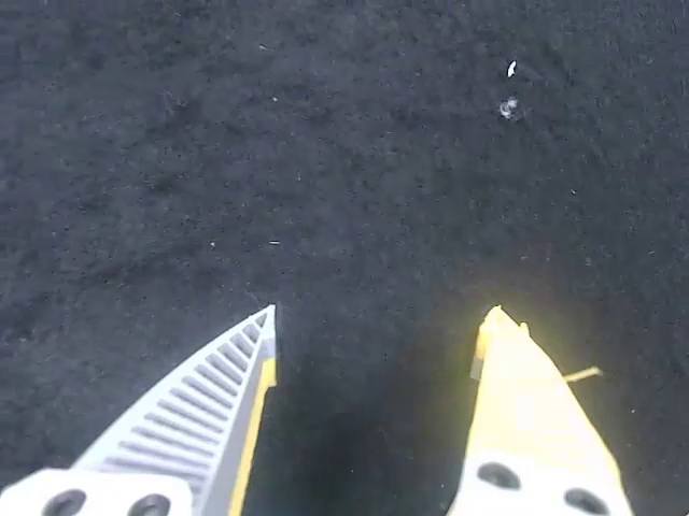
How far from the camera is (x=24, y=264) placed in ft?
0.469

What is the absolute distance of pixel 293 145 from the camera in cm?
17.1

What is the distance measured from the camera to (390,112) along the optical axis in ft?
0.603

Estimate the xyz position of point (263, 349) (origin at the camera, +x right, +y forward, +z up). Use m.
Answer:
(-0.017, 0.118, -0.024)

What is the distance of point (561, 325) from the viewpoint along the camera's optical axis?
0.628 feet

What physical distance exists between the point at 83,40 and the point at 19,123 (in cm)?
3.3

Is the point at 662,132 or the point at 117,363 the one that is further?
the point at 662,132

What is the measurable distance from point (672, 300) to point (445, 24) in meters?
0.150

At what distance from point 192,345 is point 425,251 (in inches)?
3.45

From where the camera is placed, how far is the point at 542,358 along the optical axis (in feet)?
0.359

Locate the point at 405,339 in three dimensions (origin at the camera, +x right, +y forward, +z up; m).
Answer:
(0.026, 0.173, -0.031)

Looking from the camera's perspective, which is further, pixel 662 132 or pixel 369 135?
pixel 662 132

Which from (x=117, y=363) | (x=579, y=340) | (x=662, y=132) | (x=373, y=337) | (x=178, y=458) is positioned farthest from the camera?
(x=662, y=132)

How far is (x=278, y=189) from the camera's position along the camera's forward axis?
0.168 m

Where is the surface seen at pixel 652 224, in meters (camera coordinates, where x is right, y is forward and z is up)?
(0.138, 0.211, 0.012)

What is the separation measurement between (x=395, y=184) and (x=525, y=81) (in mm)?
77

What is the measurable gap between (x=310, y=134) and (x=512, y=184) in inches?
3.28

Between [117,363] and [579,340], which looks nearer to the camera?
[117,363]

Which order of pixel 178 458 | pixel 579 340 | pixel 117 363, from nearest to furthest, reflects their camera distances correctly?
pixel 178 458, pixel 117 363, pixel 579 340

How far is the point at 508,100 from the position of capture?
200 millimetres

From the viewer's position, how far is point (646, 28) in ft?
0.757

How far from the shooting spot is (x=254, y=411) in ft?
0.345

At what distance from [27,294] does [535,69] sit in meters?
0.205
